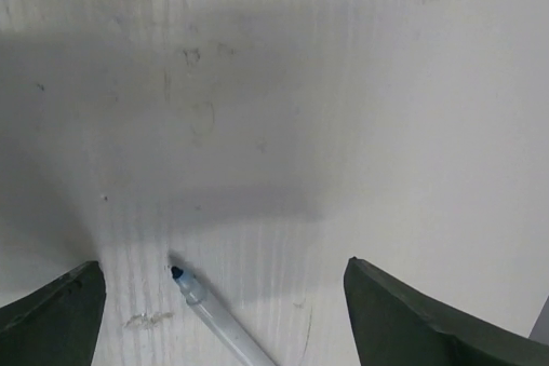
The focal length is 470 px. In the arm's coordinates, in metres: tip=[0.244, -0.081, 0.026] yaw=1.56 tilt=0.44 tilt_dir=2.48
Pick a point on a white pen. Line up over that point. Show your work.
White pen: pixel (203, 302)
Where the gripper would land: (214, 240)
Gap right in the picture ≈ -0.006 m
Gap up in the picture ≈ -0.025 m
Picture right, in the arm's axes = (cos(yaw), sin(yaw)) = (cos(1.56), sin(1.56)) = (0.011, 1.000)
Picture up, in the arm's axes = (-sin(yaw), cos(yaw)) = (-1.000, 0.011)
Move = gap right × picture right + gap up × picture up = -0.006 × (0.011, 1.000) + (-0.025) × (-1.000, 0.011) = (0.025, -0.006) m
Target = tip + move = (0.244, -0.081) + (0.025, -0.006) = (0.269, -0.087) m
Distance to move = √(0.025² + (-0.006)²) = 0.026 m
Lined up before the move (within 0.02 m)? 0.026 ≥ 0.02, so no
